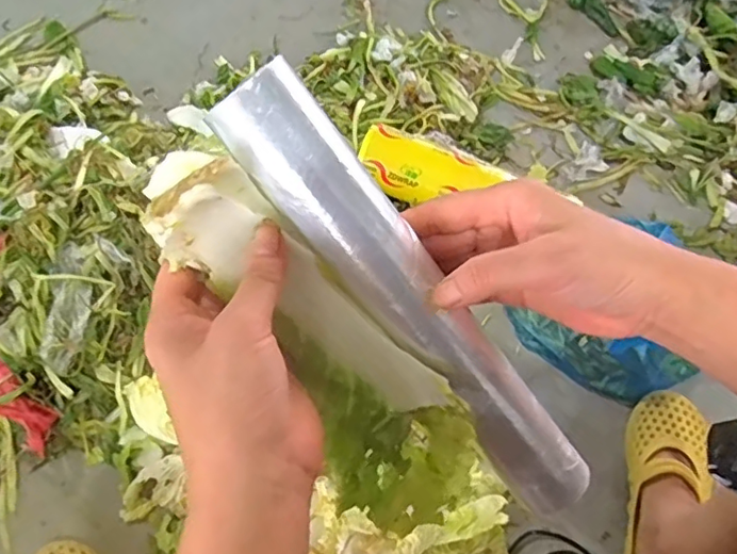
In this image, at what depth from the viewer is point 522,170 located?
102.7 centimetres

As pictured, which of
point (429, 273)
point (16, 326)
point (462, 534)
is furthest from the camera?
point (16, 326)

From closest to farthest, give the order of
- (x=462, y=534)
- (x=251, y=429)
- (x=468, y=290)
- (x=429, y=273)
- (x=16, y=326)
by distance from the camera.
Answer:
1. (x=251, y=429)
2. (x=468, y=290)
3. (x=429, y=273)
4. (x=462, y=534)
5. (x=16, y=326)

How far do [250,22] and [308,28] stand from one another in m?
0.113

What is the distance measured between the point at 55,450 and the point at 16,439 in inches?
2.00

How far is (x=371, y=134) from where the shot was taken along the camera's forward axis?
903mm

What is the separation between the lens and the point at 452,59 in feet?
3.634

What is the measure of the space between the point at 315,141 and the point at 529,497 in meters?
0.253

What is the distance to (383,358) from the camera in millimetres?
307

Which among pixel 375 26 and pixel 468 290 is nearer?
pixel 468 290

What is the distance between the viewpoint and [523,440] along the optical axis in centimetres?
35.9

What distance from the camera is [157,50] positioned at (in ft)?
3.626

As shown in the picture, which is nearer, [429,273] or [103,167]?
[429,273]

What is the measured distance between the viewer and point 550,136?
106.6 centimetres

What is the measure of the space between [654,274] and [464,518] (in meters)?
0.443

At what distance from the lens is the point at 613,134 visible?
3.489 ft

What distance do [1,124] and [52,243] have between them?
28.3 centimetres

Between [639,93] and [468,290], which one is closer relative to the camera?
[468,290]

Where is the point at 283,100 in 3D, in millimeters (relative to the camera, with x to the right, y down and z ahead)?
(-38, -79, 270)

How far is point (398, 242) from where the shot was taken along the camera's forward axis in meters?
0.305

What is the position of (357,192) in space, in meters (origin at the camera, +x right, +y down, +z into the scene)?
(-0.005, -0.041, 0.292)

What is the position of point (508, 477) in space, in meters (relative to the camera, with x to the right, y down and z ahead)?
(0.085, 0.122, 0.368)

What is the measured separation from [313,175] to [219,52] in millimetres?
940
